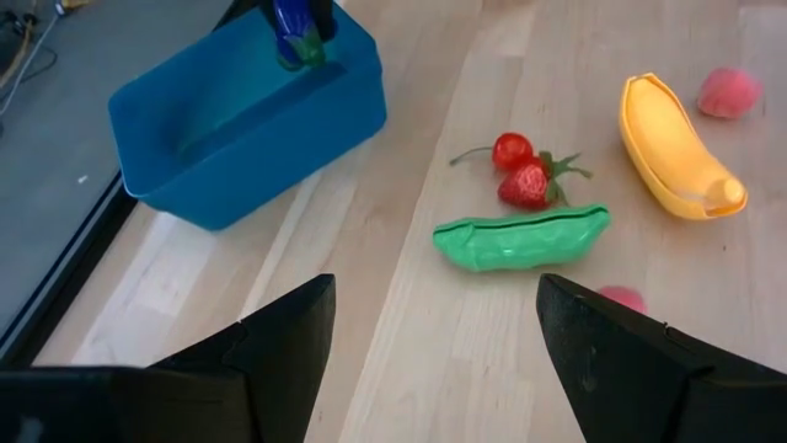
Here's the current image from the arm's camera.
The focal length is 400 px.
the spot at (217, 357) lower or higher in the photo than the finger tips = lower
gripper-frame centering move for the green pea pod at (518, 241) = right by 5.4 cm; down by 2.5 cm
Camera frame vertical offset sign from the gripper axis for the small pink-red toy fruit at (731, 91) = up
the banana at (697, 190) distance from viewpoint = 19.4 cm
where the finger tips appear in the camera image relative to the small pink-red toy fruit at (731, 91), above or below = below
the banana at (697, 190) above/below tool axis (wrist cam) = up by 0.6 cm
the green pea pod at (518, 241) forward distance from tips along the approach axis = 9.9 cm
